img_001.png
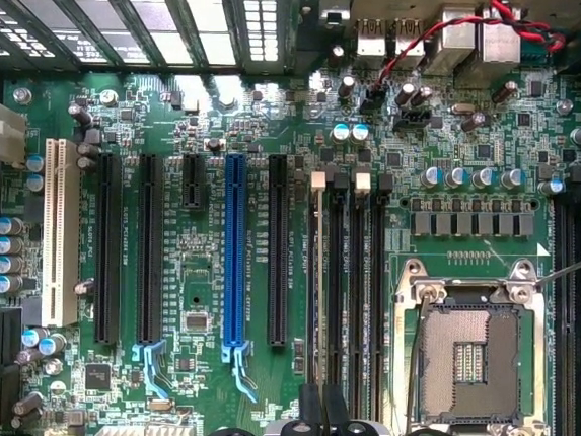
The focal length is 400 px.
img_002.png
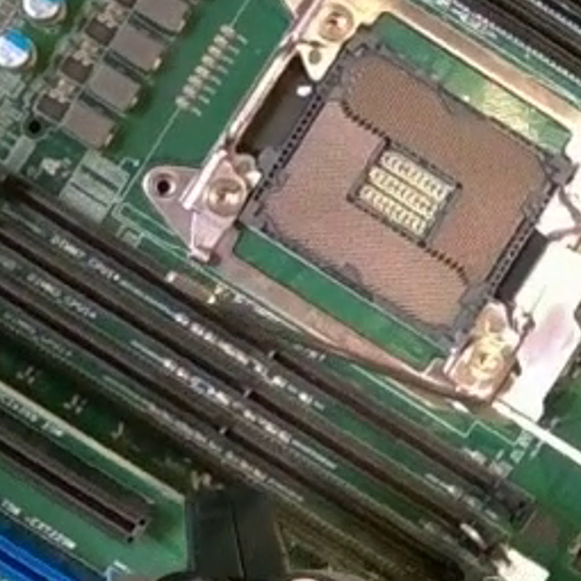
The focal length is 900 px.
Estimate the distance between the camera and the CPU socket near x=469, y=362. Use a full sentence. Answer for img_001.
The depth of the CPU socket near x=469, y=362 is 19.7 centimeters.

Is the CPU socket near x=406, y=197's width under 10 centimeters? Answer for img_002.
yes

